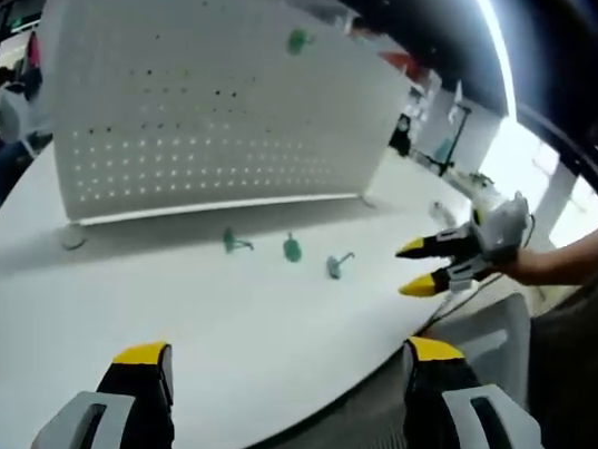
quick check: the spot at pixel (270, 310) or the white tabletop at (204, 329) closer to cam? white tabletop at (204, 329)
What's the distance to the spot at pixel (162, 94) from the camera position, in cm? 24.1
depth check: the upright pegboard at (204, 106) vs the spot at pixel (106, 128), which is farther upright pegboard at (204, 106)
So how far away from us is the spot at pixel (303, 215) in this picture, in cm? 48.6
Measure the upright pegboard at (204, 106) to the spot at pixel (270, 310), straight line. (in cm) 29.3
Find which of the spot at pixel (363, 134) and the spot at pixel (145, 94) lies farther from the camera. spot at pixel (363, 134)
What's the depth to the spot at pixel (334, 234), in cm? 46.3
If you stretched a string from the spot at pixel (334, 234) straight to the white tabletop at (204, 329), how long would it be, in cm? 30.9
